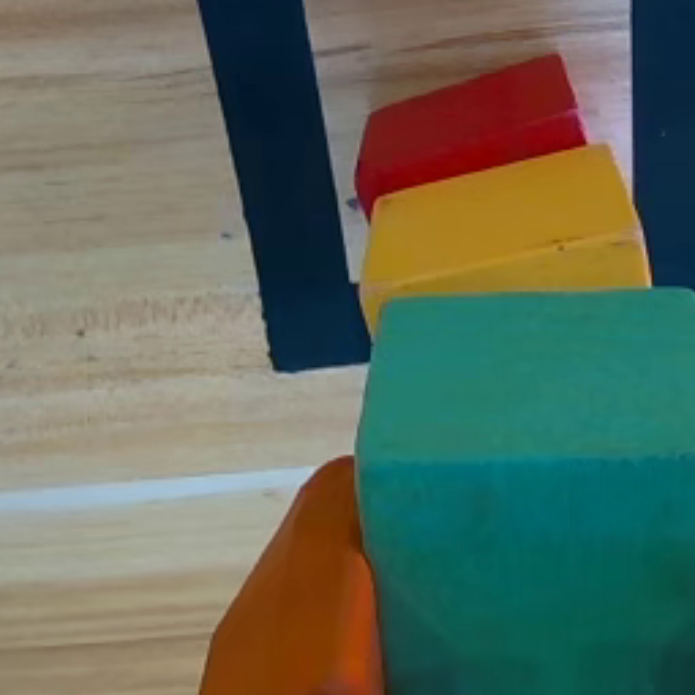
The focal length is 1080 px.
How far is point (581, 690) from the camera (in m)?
0.13
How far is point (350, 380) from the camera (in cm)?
24.8
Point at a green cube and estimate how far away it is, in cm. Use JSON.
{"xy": [554, 442], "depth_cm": 11.3}
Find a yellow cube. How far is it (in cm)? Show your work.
Pixel: (538, 224)
Endpoints: (365, 258), (634, 212)
Apparent span = sqrt((634 - 365)^2 + (258 - 212)^2) = 273 px
True span: about 4.1 cm
Distance = focal length * true span / apparent span = 1080 * 4.1 / 273 = 16.2 cm
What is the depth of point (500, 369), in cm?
12.5
